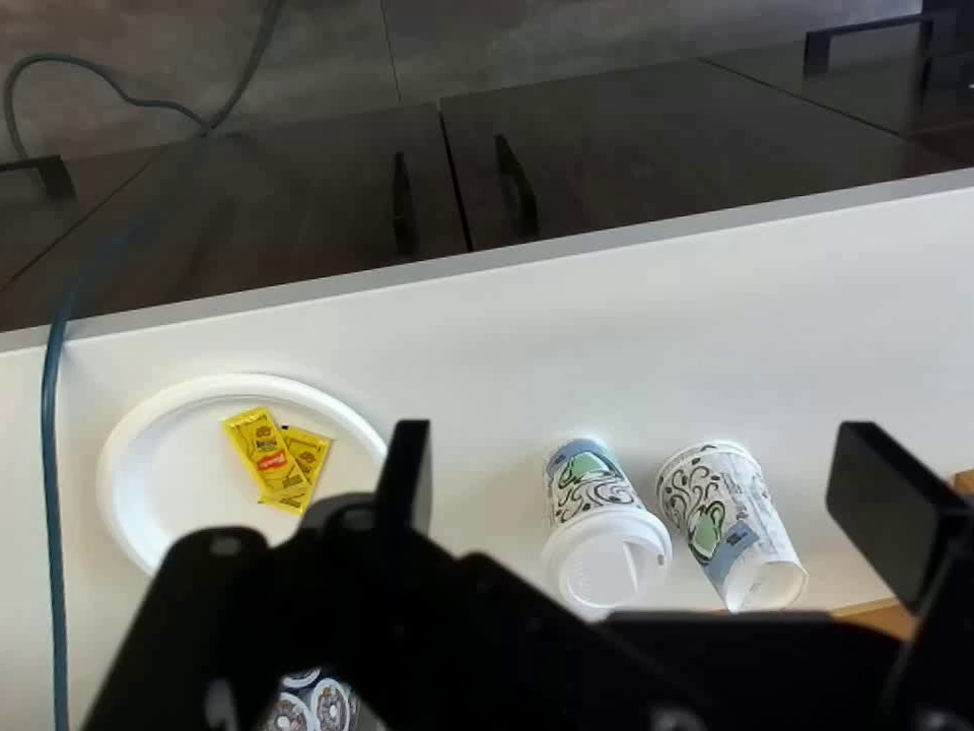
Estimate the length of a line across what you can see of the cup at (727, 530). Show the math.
Physical size ≈ 7.0 cm
Edge pixels: (689, 547), (775, 510)
Apparent size = √((775 − 689)² + (547 − 510)²) = 94 px
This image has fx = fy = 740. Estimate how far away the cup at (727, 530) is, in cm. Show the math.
Depth = focal length × physical size ÷ apparent size = 740 × 7.0 ÷ 94 = 55.1 cm
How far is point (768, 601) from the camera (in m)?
0.547
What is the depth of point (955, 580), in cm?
9.4
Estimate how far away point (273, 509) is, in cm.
60.2
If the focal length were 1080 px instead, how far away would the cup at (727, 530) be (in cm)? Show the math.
Depth = focal length × physical size ÷ apparent size = 1080 × 7.0 ÷ 94 = 80.4 cm
